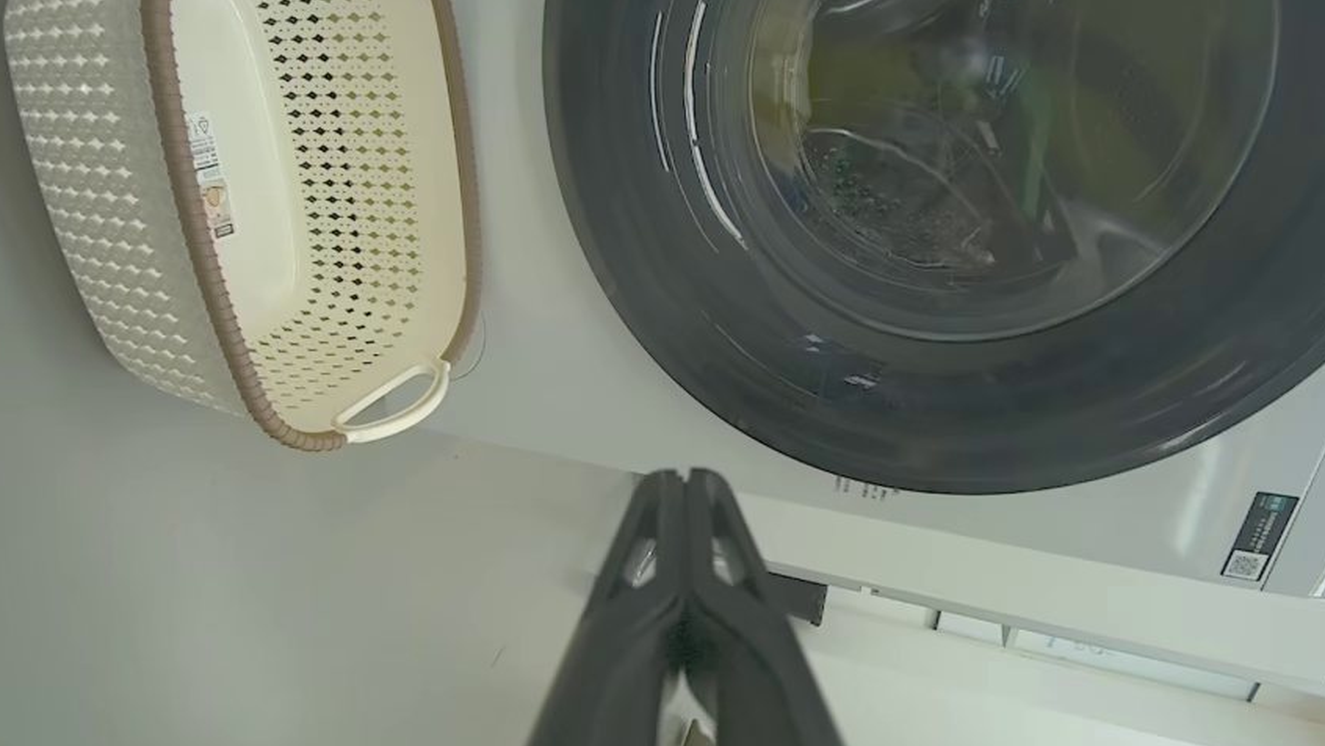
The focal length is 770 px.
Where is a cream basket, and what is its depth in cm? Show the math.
Pixel: (232, 35)
Endpoints: (51, 217), (466, 124)
Apparent size = √((466 - 51)² + (217 - 124)²) = 425 px
Physical size ≈ 23.9 cm
Distance from the camera = focal length · physical size / apparent size = 770 · 23.9 / 425 = 43.3 cm
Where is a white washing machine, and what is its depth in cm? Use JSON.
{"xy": [1081, 176], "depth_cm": 44.1}
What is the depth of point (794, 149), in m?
0.50
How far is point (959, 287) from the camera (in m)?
0.48
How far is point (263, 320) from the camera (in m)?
0.56
